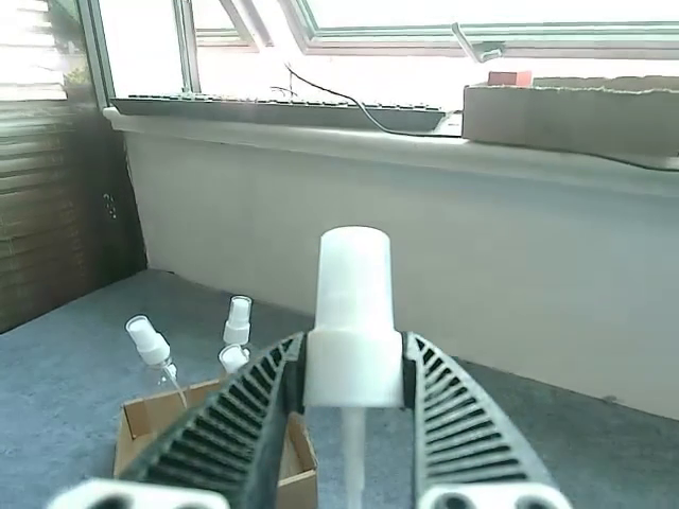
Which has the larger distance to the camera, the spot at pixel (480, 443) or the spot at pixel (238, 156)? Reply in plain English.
For the spot at pixel (480, 443) versus the spot at pixel (238, 156), the deeper object is the spot at pixel (238, 156).

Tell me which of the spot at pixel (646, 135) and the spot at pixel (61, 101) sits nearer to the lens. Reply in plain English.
Comparing the spot at pixel (646, 135) with the spot at pixel (61, 101), the nearer to the camera is the spot at pixel (646, 135).

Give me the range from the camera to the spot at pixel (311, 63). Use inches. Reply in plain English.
The spot at pixel (311, 63) lies at roughly 37.0 inches from the camera.

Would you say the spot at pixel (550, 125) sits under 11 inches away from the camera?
No

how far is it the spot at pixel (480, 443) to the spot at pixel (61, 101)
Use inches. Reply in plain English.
The vector from the spot at pixel (480, 443) to the spot at pixel (61, 101) has a length of 29.4 inches.

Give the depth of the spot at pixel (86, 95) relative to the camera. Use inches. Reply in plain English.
In camera coordinates, the spot at pixel (86, 95) has a depth of 26.9 inches.

